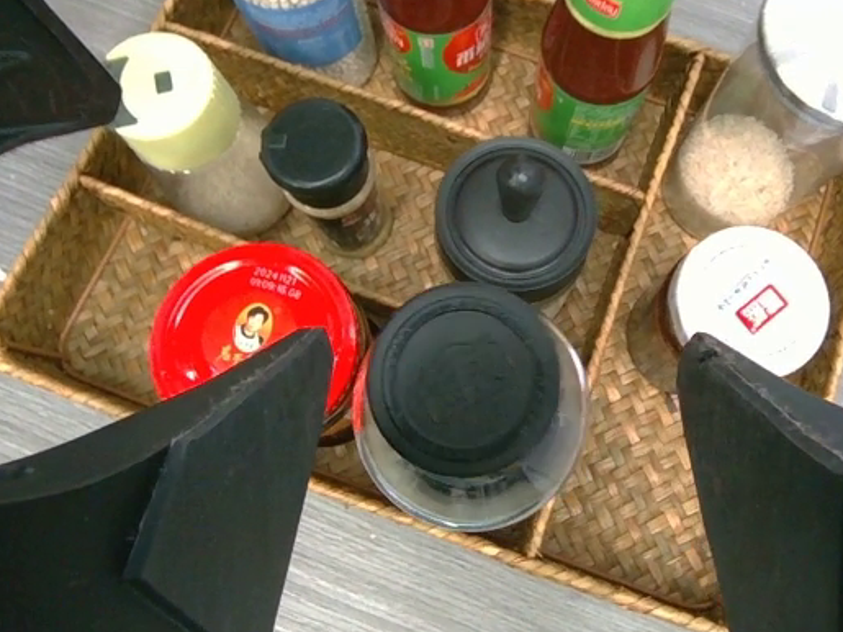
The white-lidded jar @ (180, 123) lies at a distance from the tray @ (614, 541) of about 0.27 m.
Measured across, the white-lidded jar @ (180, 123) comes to 0.04 m.
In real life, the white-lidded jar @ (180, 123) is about 0.11 m long.
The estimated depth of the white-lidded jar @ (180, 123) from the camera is 0.27 m.
